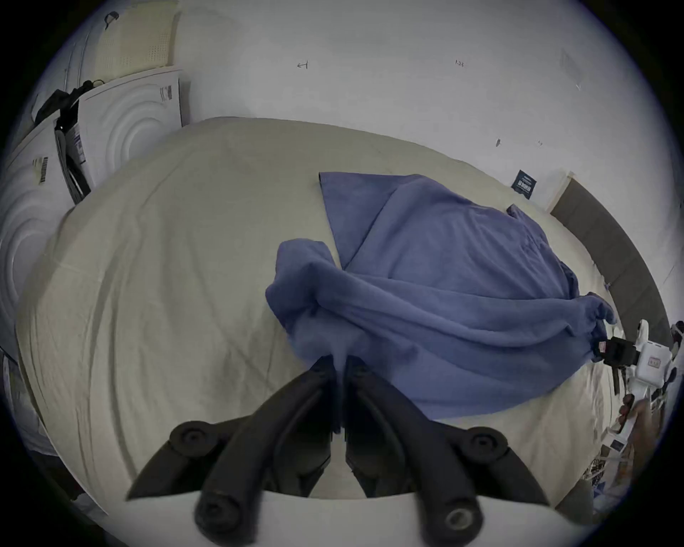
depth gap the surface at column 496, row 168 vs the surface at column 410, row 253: 558 mm
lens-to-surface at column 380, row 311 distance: 158 mm
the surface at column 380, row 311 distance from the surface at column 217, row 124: 881 mm
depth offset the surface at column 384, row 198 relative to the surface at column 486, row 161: -504 mm
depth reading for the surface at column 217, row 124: 538 mm
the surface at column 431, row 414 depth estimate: 125 mm
